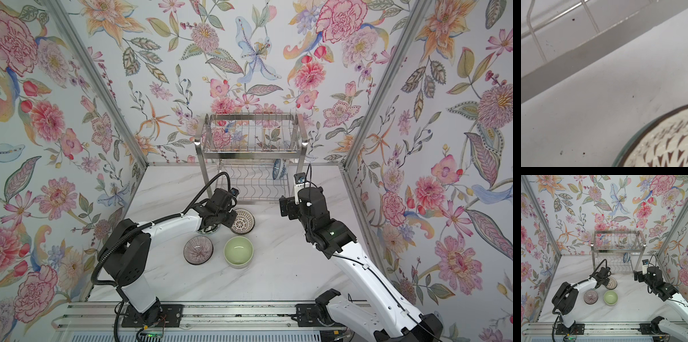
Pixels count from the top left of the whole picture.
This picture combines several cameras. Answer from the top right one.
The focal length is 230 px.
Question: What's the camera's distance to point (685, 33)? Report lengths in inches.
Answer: About 7.4 in from the camera.

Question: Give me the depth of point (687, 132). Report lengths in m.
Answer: The depth is 0.121 m.

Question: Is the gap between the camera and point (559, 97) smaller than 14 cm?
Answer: No

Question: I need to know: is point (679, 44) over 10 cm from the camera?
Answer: Yes

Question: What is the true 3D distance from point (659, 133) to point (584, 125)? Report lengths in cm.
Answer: It's about 7.5 cm.

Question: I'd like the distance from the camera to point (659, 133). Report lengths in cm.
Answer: 11.3 cm or so.

